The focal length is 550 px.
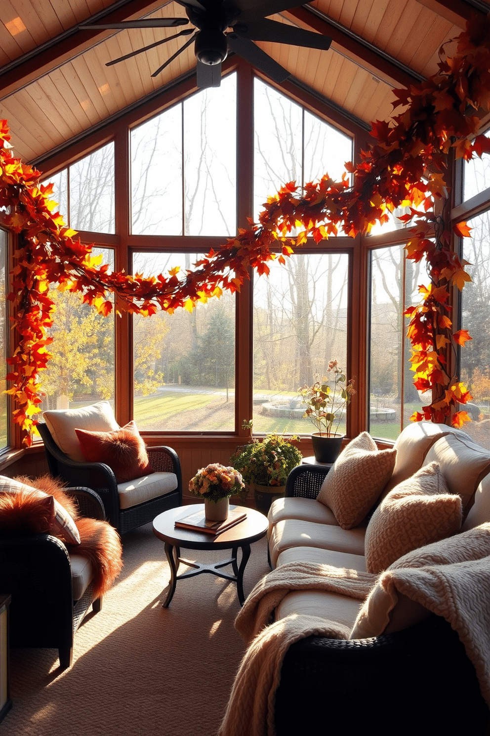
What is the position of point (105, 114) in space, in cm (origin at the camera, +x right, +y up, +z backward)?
(-125, 229, -493)

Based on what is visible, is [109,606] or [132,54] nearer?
[132,54]

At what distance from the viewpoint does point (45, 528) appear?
2471 millimetres

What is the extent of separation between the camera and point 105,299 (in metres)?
4.92

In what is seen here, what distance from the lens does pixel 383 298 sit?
15.9 feet

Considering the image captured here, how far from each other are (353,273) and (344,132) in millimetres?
1305

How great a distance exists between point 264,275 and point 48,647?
3544 millimetres

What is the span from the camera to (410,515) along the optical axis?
2.10 metres

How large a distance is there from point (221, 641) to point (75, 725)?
2.79ft

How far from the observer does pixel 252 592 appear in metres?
2.20

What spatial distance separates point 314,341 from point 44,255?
2.64 metres

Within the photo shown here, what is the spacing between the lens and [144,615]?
308 centimetres

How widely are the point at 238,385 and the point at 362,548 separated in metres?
2.62

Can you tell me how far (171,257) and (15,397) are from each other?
6.31 feet

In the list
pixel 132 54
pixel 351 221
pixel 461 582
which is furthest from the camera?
pixel 351 221

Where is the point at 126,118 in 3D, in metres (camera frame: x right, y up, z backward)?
(-1.10, 2.30, -5.07)

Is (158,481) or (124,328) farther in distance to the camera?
(124,328)

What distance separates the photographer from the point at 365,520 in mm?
3215

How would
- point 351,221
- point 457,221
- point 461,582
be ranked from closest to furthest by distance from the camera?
point 461,582 → point 351,221 → point 457,221

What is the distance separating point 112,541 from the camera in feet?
9.58

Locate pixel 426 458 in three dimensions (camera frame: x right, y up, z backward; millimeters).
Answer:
(928, -464, -2803)

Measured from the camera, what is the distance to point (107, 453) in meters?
4.08

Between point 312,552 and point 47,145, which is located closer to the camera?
point 312,552
